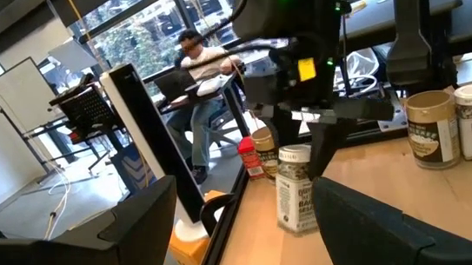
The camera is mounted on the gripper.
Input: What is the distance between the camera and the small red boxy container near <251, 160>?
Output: 599 millimetres
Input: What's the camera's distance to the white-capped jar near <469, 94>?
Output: 384 millimetres
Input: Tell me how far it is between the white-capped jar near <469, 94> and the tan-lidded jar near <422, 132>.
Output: 73 millimetres
